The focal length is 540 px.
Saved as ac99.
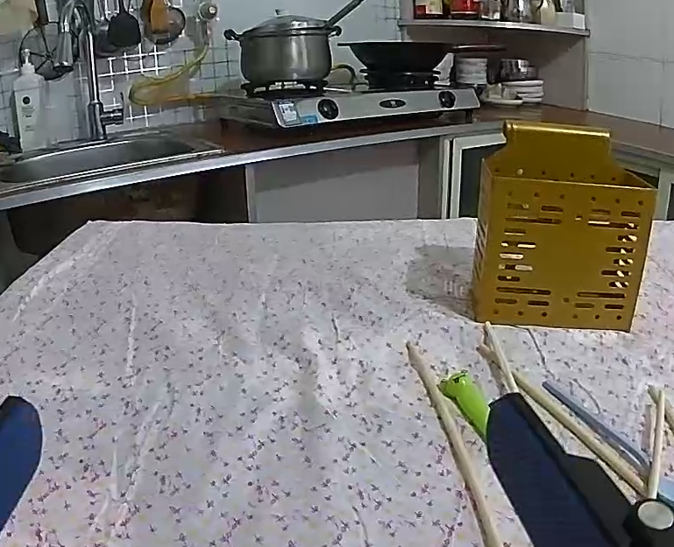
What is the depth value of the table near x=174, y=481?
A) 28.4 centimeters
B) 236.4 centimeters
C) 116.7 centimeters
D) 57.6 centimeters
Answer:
A)
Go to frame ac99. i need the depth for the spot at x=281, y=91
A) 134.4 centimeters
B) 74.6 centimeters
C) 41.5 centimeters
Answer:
A)
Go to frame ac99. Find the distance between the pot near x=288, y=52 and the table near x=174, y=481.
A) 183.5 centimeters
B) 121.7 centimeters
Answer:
B)
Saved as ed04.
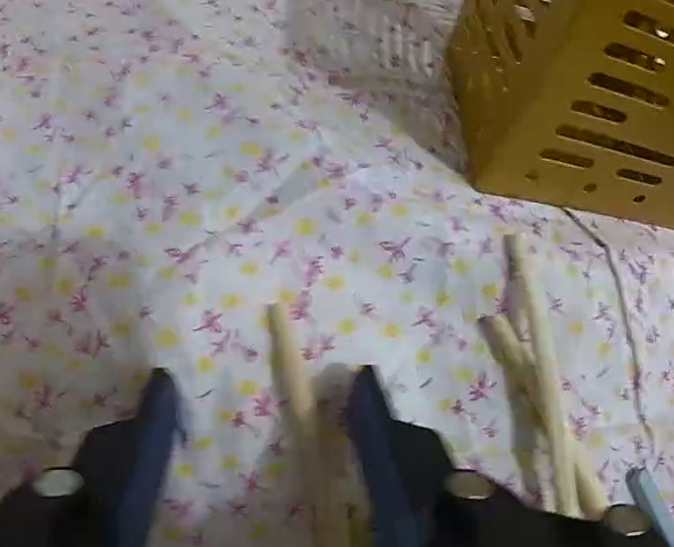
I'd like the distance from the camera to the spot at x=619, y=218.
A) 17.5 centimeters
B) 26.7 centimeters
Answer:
A)
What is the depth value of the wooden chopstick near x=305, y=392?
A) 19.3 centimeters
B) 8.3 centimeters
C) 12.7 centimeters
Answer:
C)
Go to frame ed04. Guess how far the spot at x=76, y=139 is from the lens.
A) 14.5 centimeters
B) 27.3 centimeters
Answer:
A)
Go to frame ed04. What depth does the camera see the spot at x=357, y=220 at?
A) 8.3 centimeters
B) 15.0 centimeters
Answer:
B)
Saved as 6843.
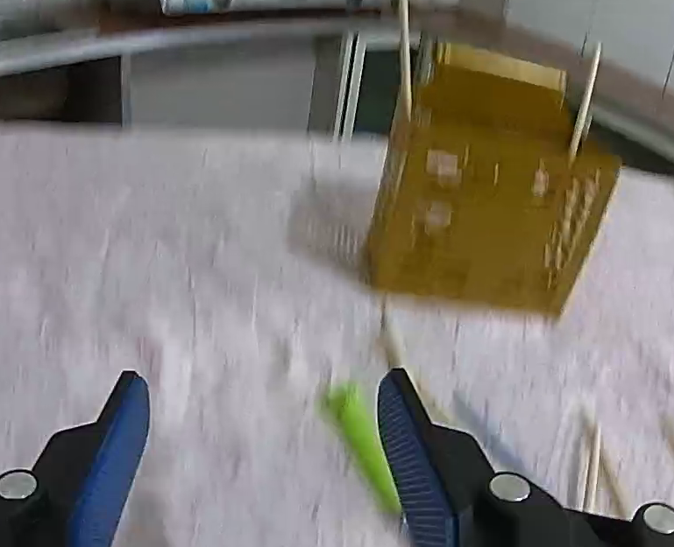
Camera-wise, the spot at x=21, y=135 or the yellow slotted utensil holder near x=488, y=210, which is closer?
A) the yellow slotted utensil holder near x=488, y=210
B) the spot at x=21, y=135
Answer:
A)
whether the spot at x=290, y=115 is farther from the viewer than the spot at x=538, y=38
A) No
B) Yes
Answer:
A)
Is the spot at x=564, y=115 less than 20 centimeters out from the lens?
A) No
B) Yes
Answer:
A)
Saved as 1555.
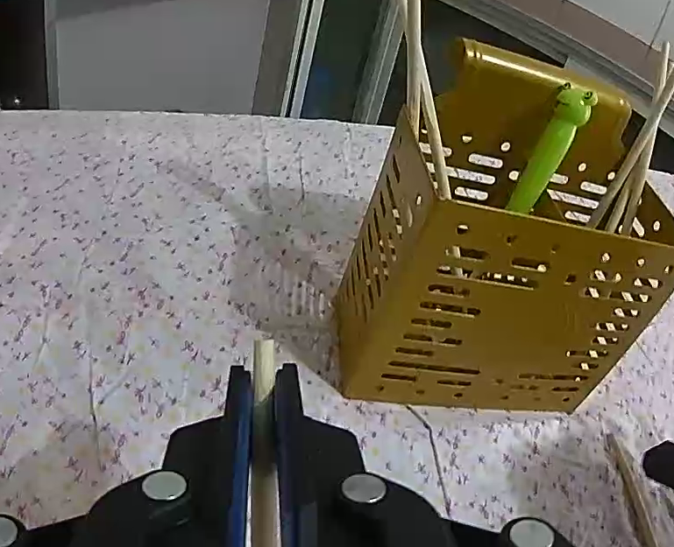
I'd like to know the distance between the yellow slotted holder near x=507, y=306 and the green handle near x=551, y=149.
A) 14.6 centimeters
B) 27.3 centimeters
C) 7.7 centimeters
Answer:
C)
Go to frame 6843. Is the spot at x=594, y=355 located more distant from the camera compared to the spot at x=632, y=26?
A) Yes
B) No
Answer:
B)
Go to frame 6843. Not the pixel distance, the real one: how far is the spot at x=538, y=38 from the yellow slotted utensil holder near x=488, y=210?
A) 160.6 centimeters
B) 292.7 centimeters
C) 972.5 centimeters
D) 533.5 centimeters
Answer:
A)
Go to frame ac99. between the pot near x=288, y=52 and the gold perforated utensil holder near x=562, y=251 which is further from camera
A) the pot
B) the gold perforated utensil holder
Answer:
A)
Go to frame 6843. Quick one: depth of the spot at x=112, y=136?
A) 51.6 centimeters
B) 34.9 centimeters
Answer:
A)
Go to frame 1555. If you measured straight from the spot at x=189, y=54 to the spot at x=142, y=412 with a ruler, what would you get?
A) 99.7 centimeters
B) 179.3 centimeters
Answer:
A)
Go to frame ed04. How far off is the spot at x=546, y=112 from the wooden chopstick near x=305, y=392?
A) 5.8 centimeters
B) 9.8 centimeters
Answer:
B)
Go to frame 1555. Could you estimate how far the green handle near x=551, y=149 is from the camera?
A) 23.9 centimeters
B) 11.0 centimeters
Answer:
A)
